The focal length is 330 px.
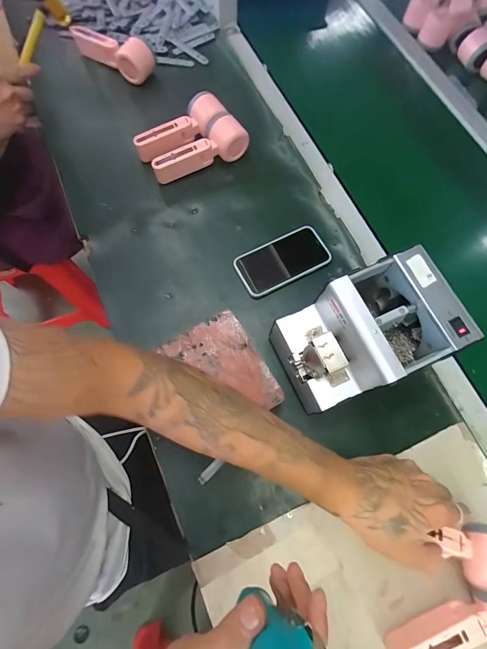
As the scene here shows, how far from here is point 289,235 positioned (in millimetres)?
533

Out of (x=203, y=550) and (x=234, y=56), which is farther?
(x=234, y=56)

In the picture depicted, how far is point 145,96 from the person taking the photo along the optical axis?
2.082 ft

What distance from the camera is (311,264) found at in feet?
1.692

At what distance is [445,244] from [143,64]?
107.7 cm

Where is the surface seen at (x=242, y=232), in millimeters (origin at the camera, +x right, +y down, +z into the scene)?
(-1, -150, 532)

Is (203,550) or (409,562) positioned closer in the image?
(409,562)

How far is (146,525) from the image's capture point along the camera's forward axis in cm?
50.0

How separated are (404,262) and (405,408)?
0.210 m

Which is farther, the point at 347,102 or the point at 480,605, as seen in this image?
the point at 347,102

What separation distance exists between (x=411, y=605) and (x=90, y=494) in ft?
1.397

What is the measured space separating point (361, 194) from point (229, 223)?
26.88 inches

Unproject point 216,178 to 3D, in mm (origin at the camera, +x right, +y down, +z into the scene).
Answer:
(-46, -250, 557)

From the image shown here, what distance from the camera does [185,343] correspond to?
0.433 meters

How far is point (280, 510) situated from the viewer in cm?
41.3

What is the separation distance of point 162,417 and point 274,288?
273 mm

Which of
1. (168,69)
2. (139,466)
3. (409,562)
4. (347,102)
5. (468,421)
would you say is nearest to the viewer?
(409,562)

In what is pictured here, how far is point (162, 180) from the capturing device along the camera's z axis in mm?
543

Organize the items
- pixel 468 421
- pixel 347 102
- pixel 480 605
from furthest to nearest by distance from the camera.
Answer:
pixel 347 102 → pixel 468 421 → pixel 480 605

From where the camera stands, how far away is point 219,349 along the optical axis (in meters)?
0.436

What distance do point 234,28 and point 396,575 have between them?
0.931 metres

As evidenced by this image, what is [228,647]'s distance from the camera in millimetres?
226

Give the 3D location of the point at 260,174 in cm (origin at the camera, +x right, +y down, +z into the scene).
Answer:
(2.9, -26.0, 56.3)
